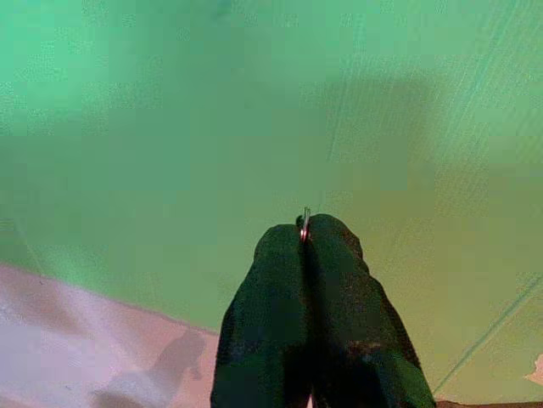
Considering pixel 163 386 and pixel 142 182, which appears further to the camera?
pixel 163 386

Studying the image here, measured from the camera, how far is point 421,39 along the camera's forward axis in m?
0.138

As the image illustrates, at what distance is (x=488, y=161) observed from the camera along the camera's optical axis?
0.160 meters

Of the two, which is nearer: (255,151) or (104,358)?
(255,151)

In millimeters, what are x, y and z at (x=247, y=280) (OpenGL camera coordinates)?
(-5, -18, -73)

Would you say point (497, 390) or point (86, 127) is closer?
point (86, 127)

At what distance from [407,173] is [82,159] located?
0.662 ft

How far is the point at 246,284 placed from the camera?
0.236ft

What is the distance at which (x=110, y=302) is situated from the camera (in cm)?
33.0

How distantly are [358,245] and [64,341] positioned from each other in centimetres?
46.9

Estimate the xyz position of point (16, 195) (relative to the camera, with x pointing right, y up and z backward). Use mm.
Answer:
(-200, 3, -267)

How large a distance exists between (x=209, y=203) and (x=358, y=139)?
0.101m

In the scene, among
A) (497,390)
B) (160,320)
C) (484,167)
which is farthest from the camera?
(160,320)

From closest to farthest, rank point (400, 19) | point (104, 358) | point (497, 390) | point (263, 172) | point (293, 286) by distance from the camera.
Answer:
1. point (293, 286)
2. point (400, 19)
3. point (263, 172)
4. point (497, 390)
5. point (104, 358)

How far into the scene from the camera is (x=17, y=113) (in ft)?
0.716

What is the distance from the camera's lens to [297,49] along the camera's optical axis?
0.503ft

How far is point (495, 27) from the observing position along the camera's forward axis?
0.428 ft

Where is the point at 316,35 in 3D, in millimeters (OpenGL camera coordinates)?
(20, 71, -148)

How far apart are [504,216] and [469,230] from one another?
0.058ft

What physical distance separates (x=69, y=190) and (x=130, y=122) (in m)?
0.089

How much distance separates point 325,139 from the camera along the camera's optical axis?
6.87 inches

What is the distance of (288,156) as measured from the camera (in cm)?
18.6

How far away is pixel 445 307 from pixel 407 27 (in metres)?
0.173
